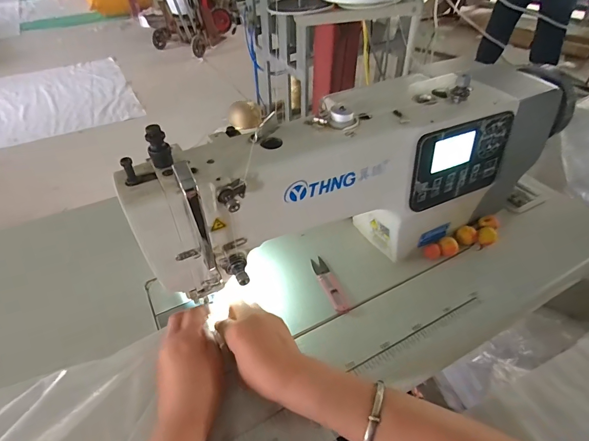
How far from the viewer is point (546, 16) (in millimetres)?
2165

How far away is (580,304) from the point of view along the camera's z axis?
3.235 ft

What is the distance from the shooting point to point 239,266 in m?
0.376

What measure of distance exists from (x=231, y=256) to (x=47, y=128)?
7.789ft

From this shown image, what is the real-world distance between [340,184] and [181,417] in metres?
0.272

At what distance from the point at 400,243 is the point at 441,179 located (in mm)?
108

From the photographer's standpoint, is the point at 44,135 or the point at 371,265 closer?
the point at 371,265

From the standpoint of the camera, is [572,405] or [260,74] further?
[260,74]

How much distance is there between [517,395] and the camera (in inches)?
26.91

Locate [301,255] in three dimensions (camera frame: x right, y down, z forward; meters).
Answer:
(0.011, 0.054, 0.549)

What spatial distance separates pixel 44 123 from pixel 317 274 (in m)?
2.408

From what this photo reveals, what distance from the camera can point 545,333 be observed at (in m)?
0.923

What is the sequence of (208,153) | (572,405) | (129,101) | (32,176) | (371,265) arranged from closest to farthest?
1. (208,153)
2. (371,265)
3. (572,405)
4. (32,176)
5. (129,101)

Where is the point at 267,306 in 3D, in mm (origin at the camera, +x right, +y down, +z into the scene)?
(-37, 116, 487)

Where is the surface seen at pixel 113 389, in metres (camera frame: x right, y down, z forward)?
(-0.192, 0.180, 0.381)

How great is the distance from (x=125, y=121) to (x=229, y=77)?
82.5 centimetres

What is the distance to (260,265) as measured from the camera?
0.541m

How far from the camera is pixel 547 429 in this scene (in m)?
0.624

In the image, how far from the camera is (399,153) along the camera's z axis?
389 millimetres

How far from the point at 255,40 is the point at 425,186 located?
1.679 meters

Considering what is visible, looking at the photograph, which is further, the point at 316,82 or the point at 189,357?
the point at 316,82

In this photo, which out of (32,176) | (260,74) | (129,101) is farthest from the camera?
(129,101)

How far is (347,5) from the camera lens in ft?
2.117
